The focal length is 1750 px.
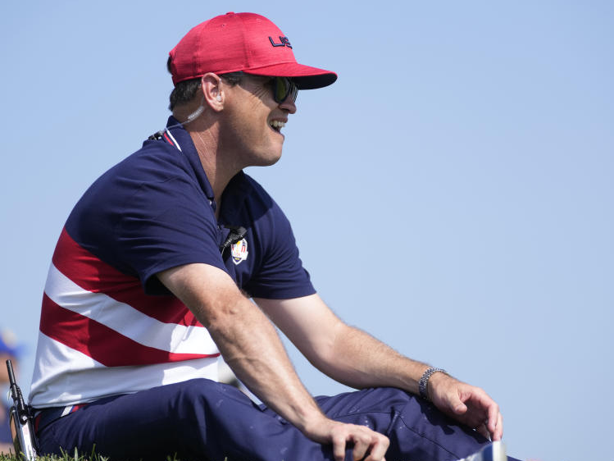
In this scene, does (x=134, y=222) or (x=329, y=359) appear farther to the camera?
(x=329, y=359)

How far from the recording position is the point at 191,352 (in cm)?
742

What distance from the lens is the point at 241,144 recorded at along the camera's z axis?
26.3 feet

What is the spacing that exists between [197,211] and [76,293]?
64 centimetres

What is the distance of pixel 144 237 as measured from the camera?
685 cm

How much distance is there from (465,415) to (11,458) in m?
1.93

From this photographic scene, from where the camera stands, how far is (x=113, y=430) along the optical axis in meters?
6.66

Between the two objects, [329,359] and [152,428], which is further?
[329,359]

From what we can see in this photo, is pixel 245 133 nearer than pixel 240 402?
No

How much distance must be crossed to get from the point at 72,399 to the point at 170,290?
2.05 ft

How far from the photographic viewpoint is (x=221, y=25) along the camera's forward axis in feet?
26.9

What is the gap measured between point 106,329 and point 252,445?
3.98 ft

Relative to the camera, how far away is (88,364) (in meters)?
7.07

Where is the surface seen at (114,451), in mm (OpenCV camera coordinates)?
(-742, 851, 6748)

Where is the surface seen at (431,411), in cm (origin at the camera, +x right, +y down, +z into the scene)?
(54, 78, 759)

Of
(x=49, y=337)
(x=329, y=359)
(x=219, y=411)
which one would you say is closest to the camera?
(x=219, y=411)

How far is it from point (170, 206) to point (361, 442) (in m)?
1.40

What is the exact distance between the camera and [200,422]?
6.30 meters

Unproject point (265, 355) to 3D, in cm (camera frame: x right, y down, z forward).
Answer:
(-15, 45, 633)

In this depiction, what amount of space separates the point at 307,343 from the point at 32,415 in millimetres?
1855

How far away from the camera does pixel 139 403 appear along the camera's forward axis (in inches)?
258

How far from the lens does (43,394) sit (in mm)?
7274

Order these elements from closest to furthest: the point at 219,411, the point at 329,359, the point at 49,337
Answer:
the point at 219,411 < the point at 49,337 < the point at 329,359
